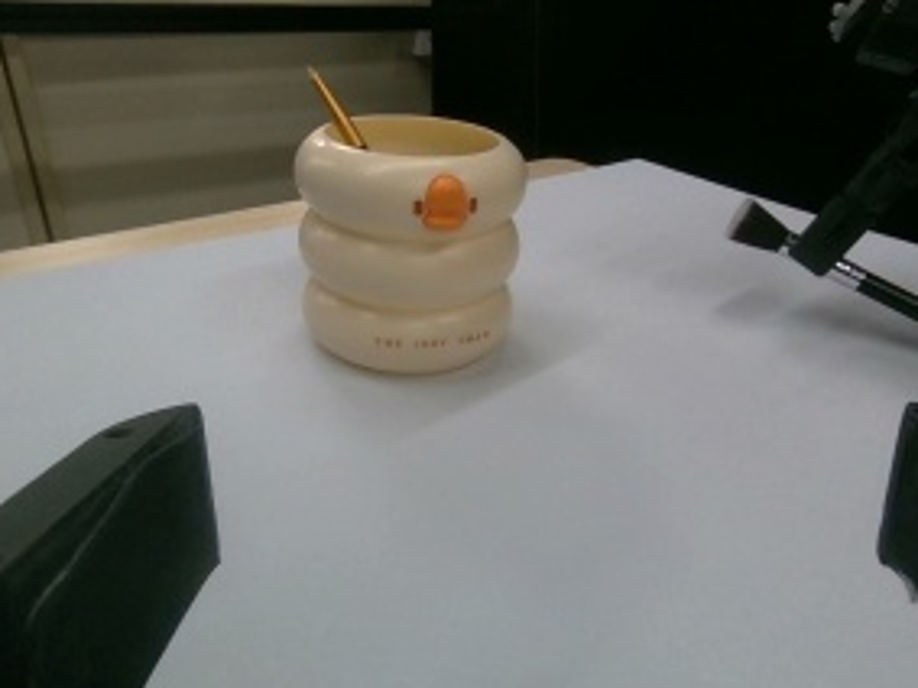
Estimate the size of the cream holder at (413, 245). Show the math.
Actual span ≈ 9.6 cm
Edges: (300, 245), (517, 245)
Apparent span = 517 − 300 = 217 px
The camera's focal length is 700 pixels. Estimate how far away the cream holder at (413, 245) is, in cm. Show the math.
Distance = focal length × actual span ÷ apparent span = 700 × 9.6 ÷ 217 = 31.0 cm
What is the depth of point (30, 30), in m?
0.933
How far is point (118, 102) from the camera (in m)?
1.379
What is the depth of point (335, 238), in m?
0.296
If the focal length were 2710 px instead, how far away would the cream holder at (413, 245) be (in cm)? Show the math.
Distance = focal length × actual span ÷ apparent span = 2710 × 9.6 ÷ 217 = 119.9 cm
